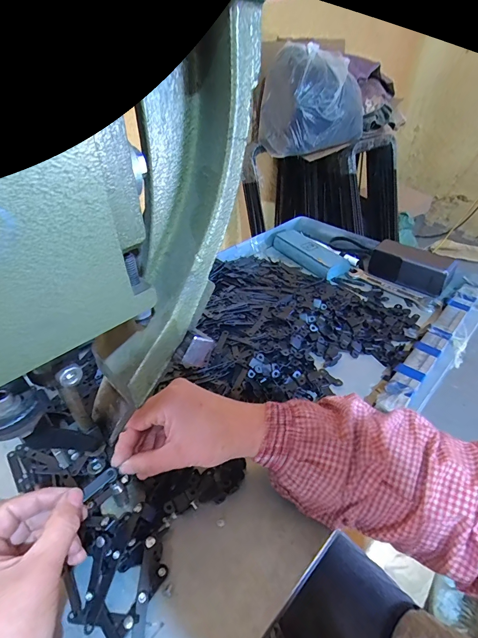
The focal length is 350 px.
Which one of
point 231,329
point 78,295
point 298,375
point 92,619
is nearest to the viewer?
point 78,295

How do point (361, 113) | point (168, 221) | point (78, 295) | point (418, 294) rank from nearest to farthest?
point (78, 295) → point (168, 221) → point (418, 294) → point (361, 113)

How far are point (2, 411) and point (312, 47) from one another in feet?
4.765

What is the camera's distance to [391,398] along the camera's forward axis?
0.394m

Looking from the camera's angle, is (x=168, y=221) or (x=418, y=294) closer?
(x=168, y=221)

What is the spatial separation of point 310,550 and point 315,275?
1.473 ft

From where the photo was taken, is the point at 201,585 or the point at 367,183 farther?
the point at 367,183

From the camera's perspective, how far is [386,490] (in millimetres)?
284

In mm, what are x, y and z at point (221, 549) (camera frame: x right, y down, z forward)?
(-15, 201, 303)

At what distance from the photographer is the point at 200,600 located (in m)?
0.272

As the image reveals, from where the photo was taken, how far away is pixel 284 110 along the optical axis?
4.011 feet

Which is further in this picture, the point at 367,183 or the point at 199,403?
the point at 367,183

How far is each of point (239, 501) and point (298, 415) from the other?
109 millimetres

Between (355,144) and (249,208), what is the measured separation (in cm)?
48.6

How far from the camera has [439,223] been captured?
2385 millimetres

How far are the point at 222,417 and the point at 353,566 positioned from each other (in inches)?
13.07

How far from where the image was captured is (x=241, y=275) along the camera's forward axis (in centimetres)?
62.1

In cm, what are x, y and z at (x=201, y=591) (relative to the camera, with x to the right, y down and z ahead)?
(-3.0, 21.8, 27.7)

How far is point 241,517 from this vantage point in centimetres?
32.3

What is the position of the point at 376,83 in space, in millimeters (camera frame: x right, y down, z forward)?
(543, -927, 1365)

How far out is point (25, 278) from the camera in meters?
0.137

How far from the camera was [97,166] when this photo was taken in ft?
0.454

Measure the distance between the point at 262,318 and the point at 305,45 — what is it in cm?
112.5
